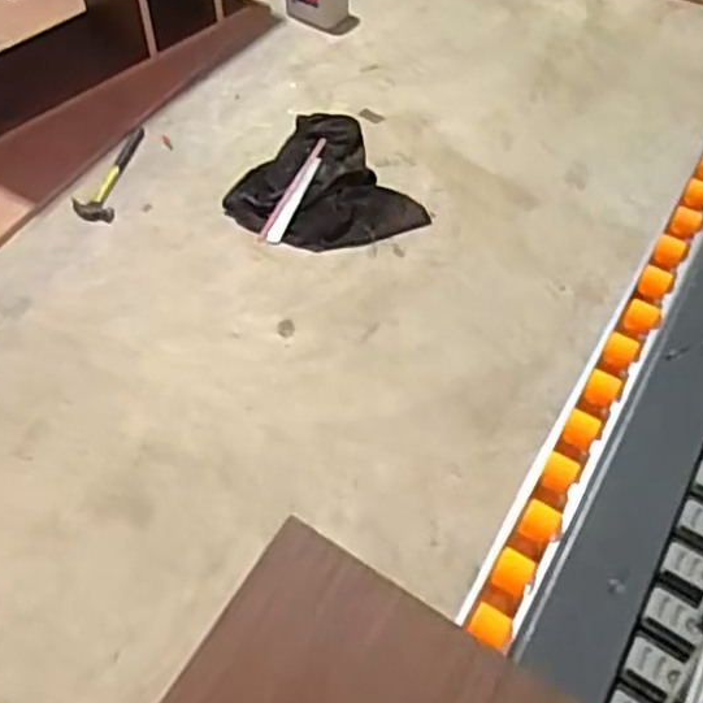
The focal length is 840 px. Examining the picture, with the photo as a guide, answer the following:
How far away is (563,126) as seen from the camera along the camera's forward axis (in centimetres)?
200.5

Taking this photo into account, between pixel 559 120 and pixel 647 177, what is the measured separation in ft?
0.883

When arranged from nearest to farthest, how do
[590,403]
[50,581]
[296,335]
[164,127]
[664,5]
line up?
[590,403] → [50,581] → [296,335] → [164,127] → [664,5]

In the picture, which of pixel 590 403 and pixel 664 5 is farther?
pixel 664 5

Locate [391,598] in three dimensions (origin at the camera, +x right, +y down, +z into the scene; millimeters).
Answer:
(26, 161, 613)

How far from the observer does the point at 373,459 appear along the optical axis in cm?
151.6

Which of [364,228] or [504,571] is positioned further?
[364,228]

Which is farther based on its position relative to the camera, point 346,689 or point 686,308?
point 686,308

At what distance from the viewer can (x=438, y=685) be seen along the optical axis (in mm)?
579

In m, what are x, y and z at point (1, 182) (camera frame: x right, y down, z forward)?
(-0.801, -0.388, 1.849)

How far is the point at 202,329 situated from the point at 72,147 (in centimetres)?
63.7

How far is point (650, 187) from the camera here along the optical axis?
1.855 m

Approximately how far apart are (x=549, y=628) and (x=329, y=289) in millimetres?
1147

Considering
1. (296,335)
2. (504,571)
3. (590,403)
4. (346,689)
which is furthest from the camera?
(296,335)

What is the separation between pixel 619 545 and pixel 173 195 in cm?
141.9

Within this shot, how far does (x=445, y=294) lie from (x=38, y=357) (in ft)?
2.688

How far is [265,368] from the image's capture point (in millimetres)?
1589

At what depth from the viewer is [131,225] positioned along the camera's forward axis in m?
1.837

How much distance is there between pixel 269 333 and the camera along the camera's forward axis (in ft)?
5.498

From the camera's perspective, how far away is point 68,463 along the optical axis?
5.058ft

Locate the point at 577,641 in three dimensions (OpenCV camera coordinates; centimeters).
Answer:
(15.4, 19.2, 63.6)

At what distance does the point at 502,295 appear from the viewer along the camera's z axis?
1.741 meters

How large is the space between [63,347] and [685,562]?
1293 millimetres
